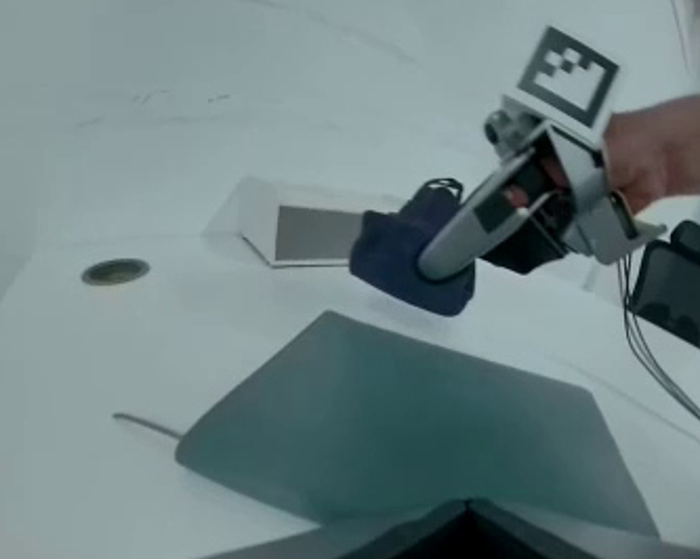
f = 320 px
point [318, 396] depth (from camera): 0.158 m
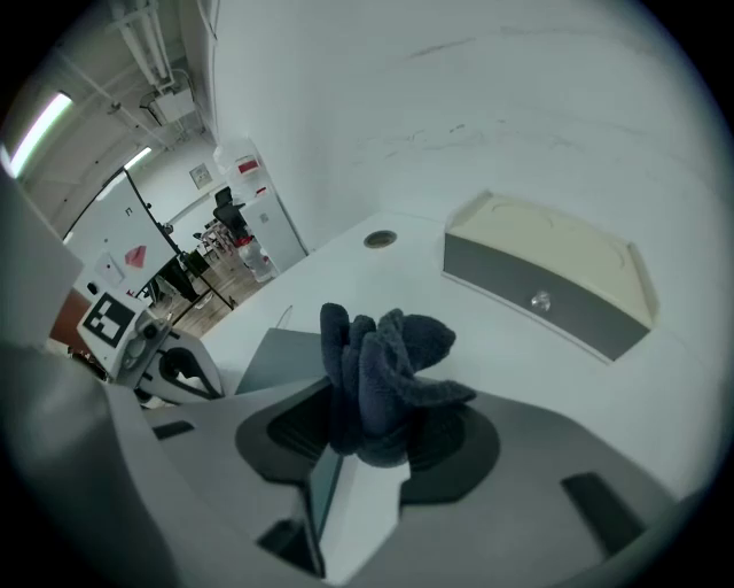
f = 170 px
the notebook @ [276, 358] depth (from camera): 0.187 m
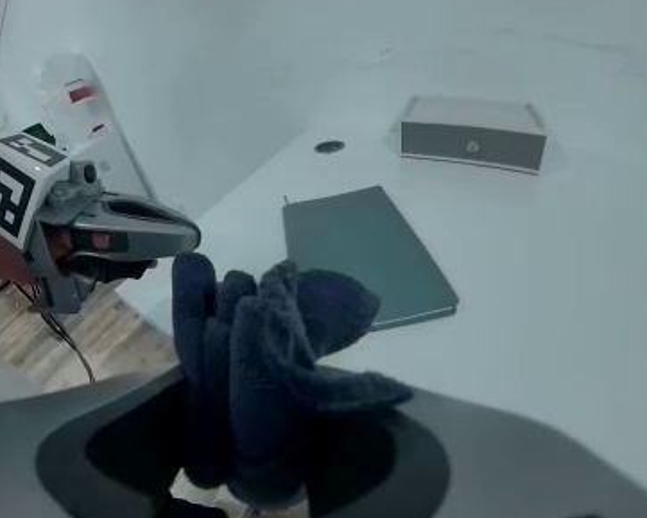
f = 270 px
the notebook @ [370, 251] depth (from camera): 0.309 m
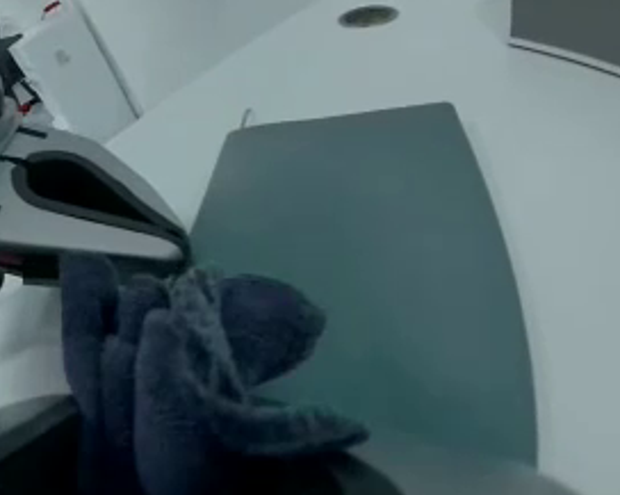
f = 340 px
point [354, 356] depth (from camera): 0.130 m
